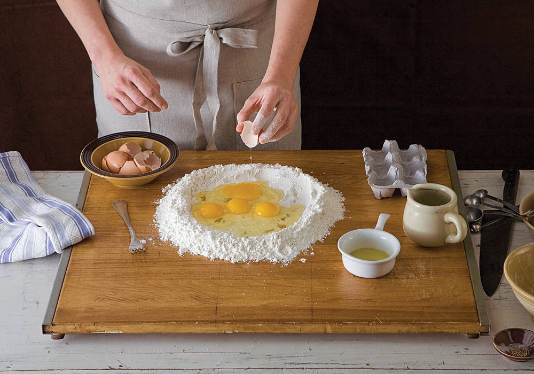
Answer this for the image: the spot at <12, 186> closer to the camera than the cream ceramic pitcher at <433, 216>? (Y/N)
N
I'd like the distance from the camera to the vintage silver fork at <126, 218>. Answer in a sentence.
From the look of it, the vintage silver fork at <126, 218> is 1.76 metres from the camera.
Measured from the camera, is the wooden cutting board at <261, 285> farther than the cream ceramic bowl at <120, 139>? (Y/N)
N
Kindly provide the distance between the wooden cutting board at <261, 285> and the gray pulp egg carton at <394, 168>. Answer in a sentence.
distance from the wooden cutting board at <261, 285> to the gray pulp egg carton at <394, 168> is roughly 0.40 metres
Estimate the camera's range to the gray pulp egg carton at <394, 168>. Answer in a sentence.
In this image, the depth of the gray pulp egg carton at <394, 168> is roughly 1.82 metres.
